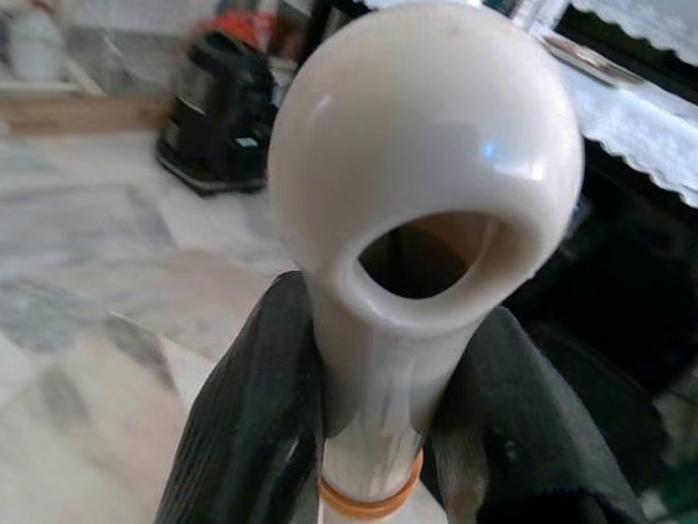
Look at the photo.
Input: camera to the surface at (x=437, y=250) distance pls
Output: Roughly 63 millimeters.
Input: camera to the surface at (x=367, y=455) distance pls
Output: Roughly 84 millimeters.
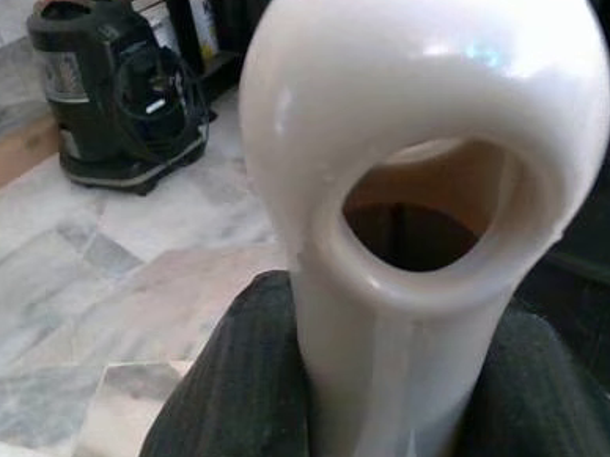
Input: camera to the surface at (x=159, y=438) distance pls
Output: Roughly 69 millimeters.
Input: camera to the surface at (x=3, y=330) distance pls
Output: Roughly 1170 millimeters.
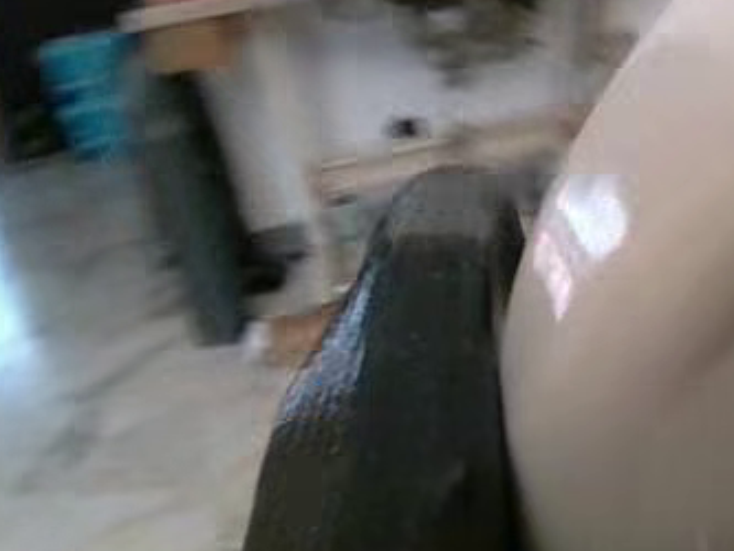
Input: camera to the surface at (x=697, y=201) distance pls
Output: Roughly 58 millimeters.
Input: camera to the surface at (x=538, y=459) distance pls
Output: Roughly 59 millimeters.
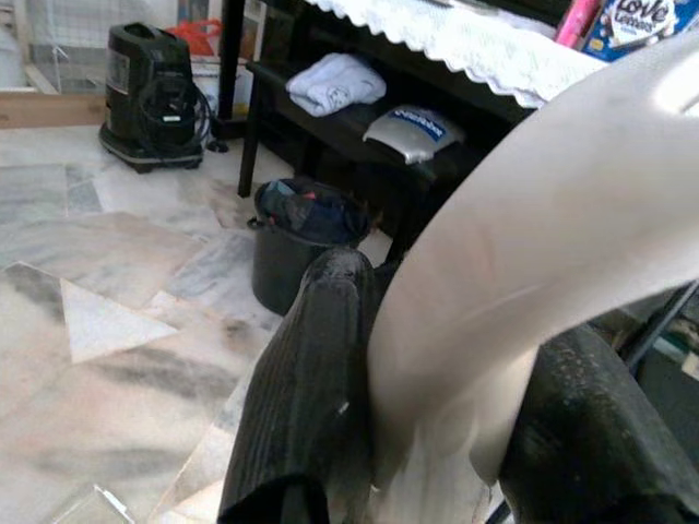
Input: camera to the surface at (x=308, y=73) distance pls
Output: Roughly 1109 millimeters.
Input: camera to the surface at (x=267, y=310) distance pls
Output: Roughly 1125 millimeters.
